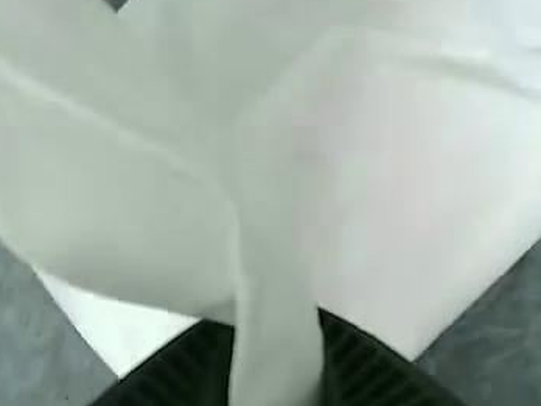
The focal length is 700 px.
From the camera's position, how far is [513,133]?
0.668ft

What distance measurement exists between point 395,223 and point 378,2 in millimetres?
66

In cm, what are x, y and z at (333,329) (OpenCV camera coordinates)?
(1.2, 2.4, 13.3)

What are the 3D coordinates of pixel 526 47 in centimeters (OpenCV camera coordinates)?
(7.5, -4.6, 20.2)

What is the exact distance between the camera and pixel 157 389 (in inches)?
4.48

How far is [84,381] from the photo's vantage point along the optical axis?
0.24 metres

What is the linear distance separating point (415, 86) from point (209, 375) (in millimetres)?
120

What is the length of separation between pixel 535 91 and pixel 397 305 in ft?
0.25

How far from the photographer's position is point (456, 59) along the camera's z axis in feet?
0.67

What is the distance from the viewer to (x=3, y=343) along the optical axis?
0.24 metres

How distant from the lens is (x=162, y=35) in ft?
0.71

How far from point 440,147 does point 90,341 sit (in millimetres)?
127

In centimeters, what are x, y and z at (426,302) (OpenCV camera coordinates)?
(4.8, 3.1, 21.3)

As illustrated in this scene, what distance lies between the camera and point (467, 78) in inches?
8.04

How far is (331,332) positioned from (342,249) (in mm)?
84

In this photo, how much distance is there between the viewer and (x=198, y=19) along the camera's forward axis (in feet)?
0.70

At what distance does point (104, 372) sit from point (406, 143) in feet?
0.42

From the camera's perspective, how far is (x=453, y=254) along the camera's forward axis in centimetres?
21.0
